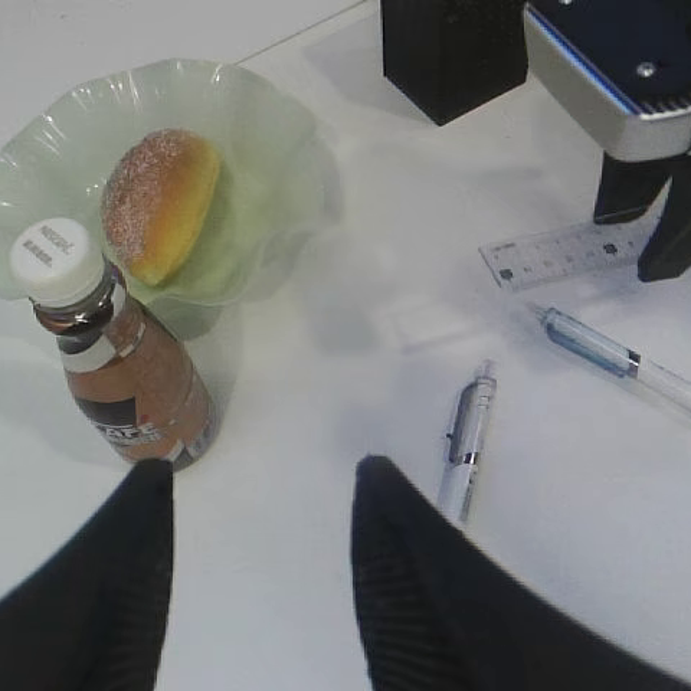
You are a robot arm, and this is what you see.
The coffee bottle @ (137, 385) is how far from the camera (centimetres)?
31 centimetres
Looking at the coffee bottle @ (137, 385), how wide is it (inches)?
2 inches
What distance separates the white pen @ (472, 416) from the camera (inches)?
14 inches
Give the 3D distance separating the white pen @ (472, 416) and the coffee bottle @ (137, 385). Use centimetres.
17 centimetres
